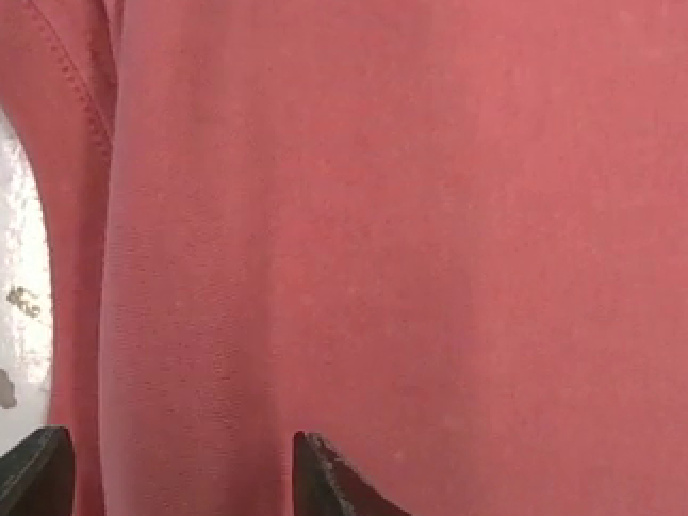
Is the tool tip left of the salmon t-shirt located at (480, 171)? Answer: Yes
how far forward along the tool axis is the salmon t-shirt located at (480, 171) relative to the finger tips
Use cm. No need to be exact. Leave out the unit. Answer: 6
